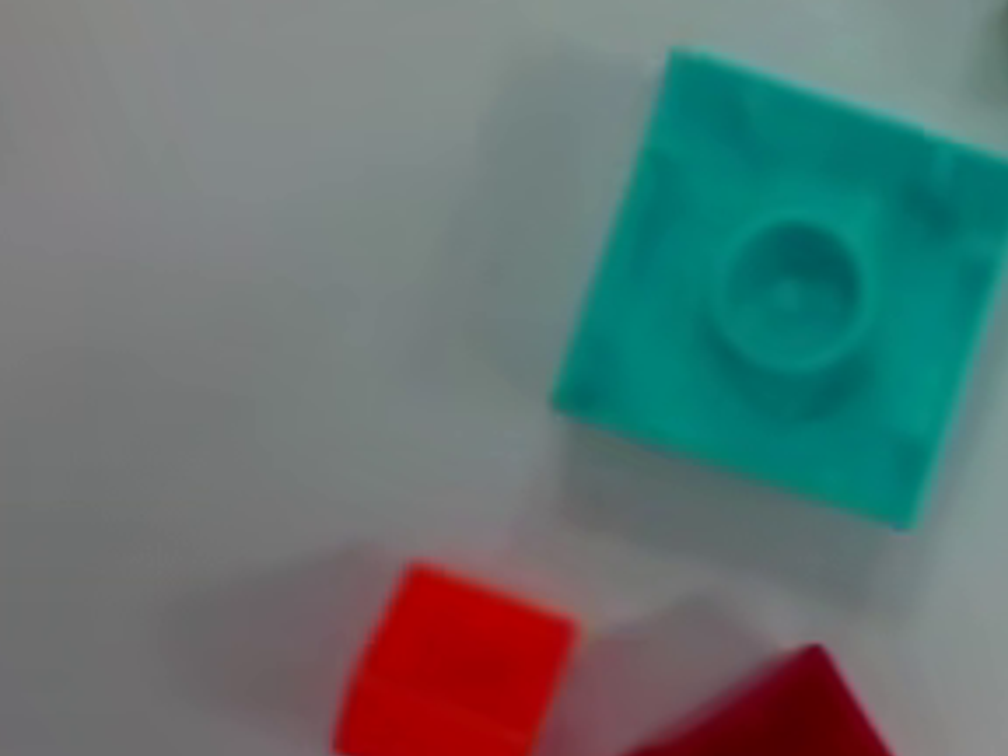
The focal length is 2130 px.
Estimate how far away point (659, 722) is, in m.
0.185
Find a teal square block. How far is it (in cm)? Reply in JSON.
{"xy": [806, 260], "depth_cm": 17.8}
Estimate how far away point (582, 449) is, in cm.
18.5
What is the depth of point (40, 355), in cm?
18.5
